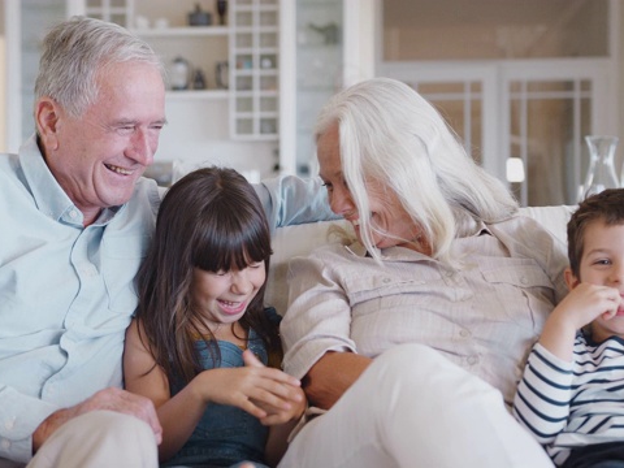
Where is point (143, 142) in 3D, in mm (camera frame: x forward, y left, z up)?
(1753, 310, 169)

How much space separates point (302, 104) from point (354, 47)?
0.52m

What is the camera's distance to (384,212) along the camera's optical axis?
71.1 inches

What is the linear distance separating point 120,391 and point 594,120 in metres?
6.80

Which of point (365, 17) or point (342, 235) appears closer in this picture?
point (342, 235)

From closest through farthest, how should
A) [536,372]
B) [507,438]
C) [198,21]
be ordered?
[507,438] < [536,372] < [198,21]

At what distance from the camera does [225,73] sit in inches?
265

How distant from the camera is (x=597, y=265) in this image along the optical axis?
1.63 metres

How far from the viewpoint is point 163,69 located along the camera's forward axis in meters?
1.83

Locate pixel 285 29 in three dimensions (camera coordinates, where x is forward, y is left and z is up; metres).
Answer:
(6.51, 0.18, 1.39)

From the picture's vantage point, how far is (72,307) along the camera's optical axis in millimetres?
1689

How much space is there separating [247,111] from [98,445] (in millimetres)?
5581

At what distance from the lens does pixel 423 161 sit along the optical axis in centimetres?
181

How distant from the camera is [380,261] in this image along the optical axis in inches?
69.9

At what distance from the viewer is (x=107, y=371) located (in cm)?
171

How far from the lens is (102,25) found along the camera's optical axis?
1777 mm

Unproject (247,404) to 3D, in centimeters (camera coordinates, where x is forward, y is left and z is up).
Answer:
(140, 9, -25)

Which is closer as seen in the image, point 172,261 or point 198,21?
point 172,261

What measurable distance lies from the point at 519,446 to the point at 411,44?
7.15 m

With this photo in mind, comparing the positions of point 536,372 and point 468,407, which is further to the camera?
point 536,372

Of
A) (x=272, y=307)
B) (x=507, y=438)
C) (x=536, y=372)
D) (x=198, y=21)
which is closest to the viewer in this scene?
(x=507, y=438)

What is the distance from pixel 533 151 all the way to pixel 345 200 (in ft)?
20.6

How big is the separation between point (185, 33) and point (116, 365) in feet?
17.3
